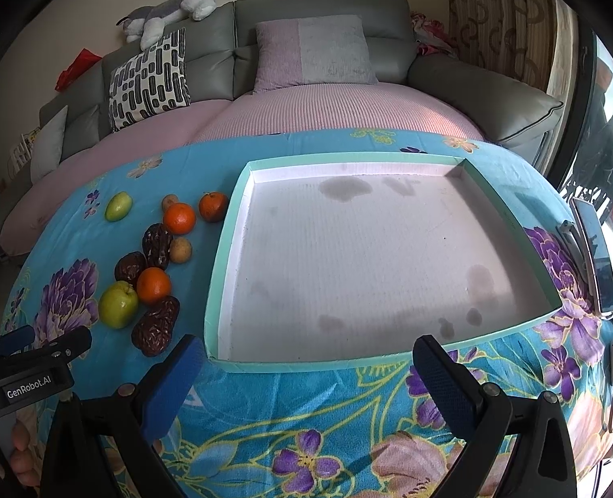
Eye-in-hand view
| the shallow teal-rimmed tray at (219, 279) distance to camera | 18 cm |
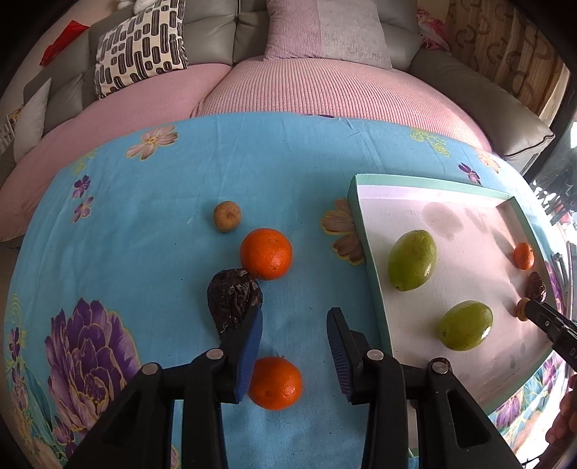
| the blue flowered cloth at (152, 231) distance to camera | 19 cm |
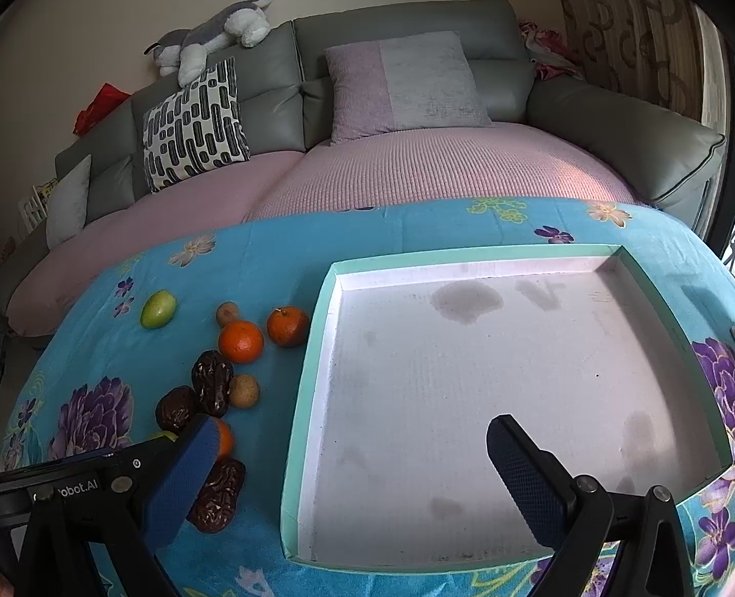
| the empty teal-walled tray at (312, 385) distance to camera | 19 cm |
